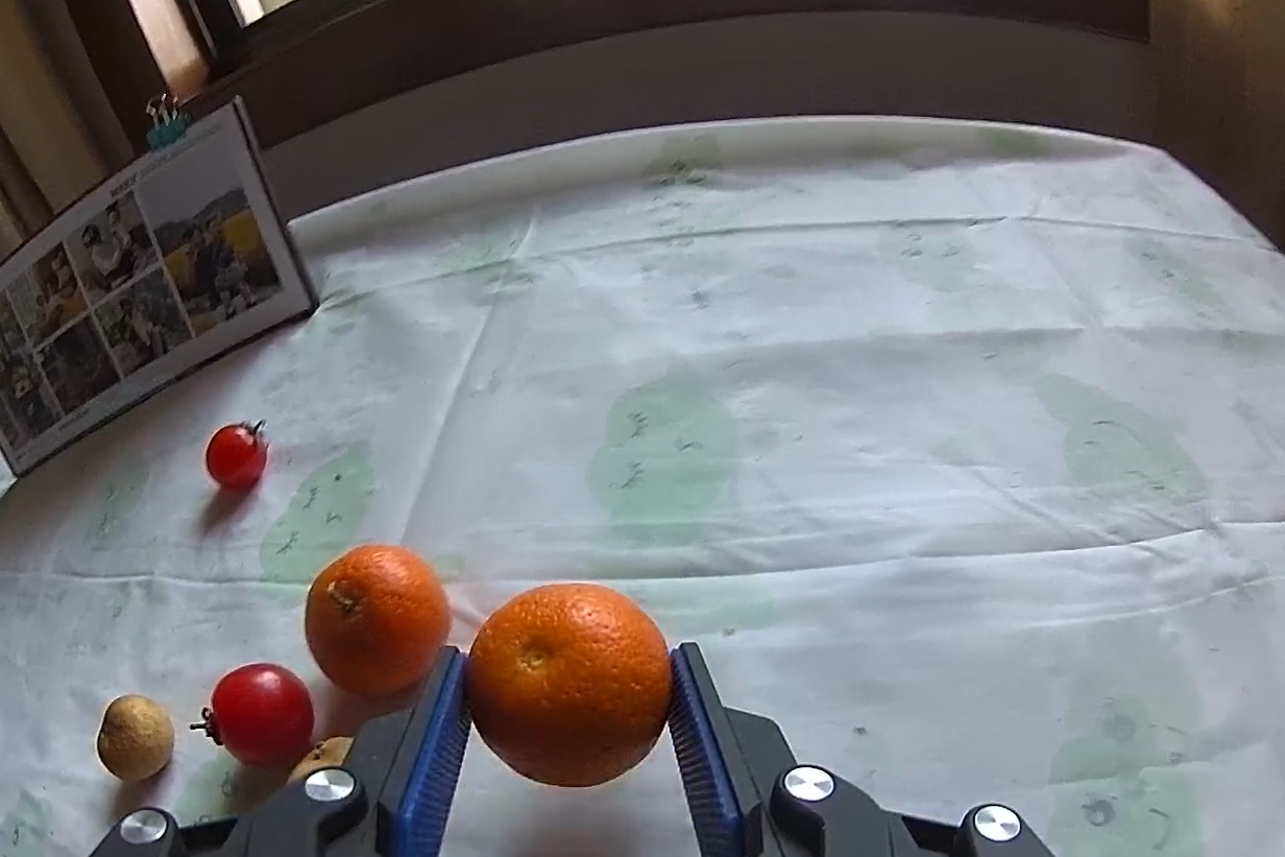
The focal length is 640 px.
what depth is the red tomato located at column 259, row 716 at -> Roughly 5.6 in.
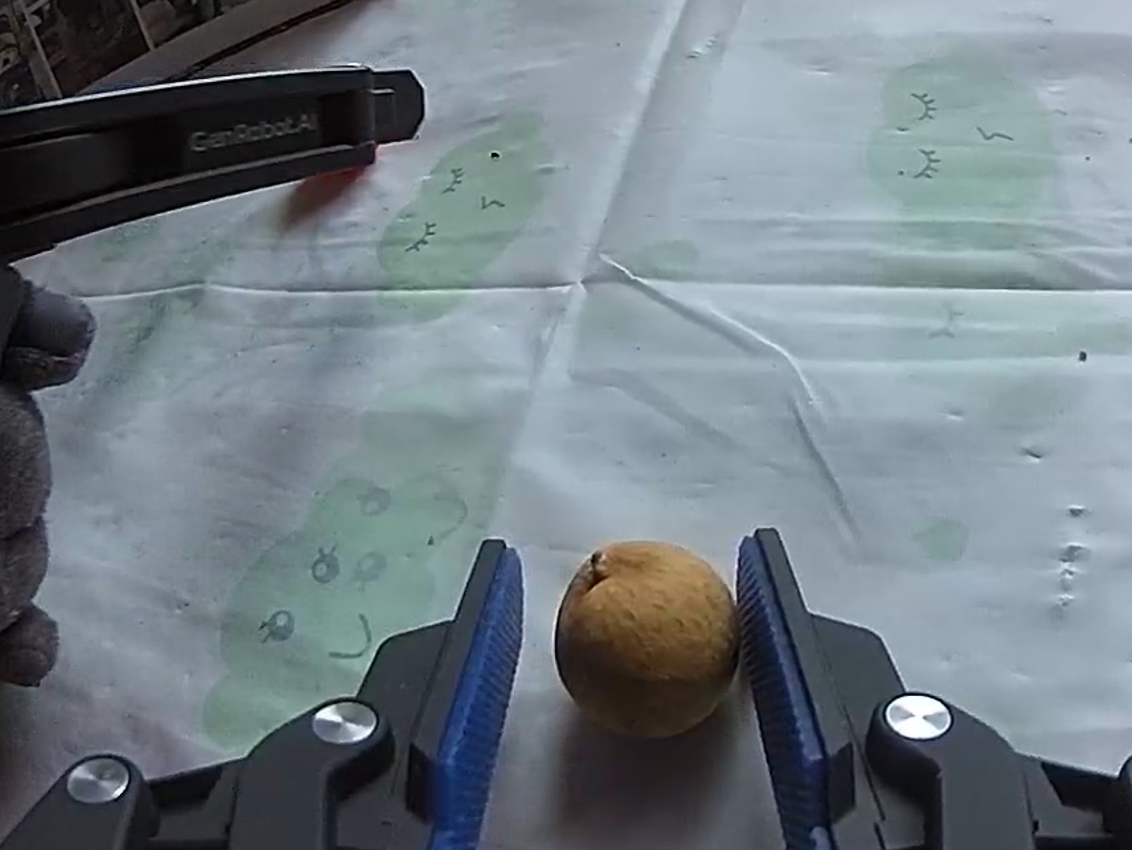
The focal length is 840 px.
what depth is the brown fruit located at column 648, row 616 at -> Roughly 4.1 in.
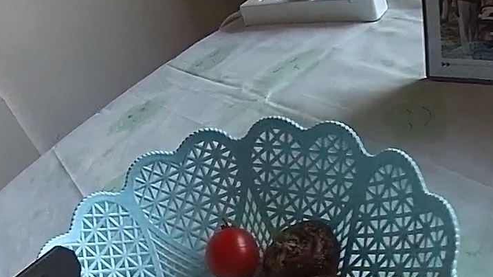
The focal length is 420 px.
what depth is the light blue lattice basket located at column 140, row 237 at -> Roughly 9.5 in.
